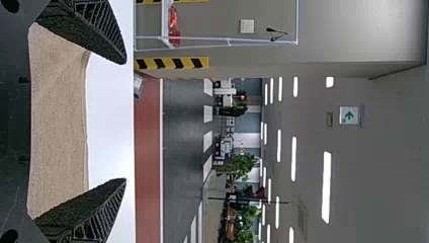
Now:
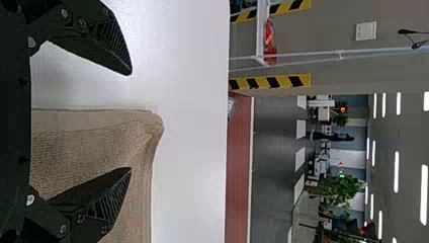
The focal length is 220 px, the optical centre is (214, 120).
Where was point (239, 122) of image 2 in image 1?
[148, 102]
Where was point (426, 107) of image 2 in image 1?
[295, 94]
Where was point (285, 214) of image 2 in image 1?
[196, 191]
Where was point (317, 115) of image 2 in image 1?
[222, 102]
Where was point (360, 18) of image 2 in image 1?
[243, 15]
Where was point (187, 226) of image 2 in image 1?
[106, 122]
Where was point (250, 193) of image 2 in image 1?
[162, 170]
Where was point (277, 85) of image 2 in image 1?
[181, 66]
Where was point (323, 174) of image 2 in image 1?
[227, 154]
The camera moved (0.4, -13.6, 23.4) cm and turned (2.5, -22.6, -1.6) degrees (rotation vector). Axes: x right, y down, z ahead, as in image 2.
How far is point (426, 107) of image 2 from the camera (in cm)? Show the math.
Match in image 1: (295, 94)
Lens distortion: small
Without the rotation = (295, 94) rotated by (-2.5, 22.6, 1.6) degrees = (418, 102)
Shift in x = 418 − 426 = -8 px, too small to triangulate
Estimated depth ≈ 462.1 cm
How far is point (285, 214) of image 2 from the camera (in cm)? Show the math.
Match in image 1: (196, 191)
Lens distortion: small
Without the rotation = (196, 191) rotated by (-2.5, 22.6, 1.6) degrees = (283, 206)
Shift in y = 206 − 214 = -8 px, too small to triangulate
Estimated depth ≈ 515.0 cm
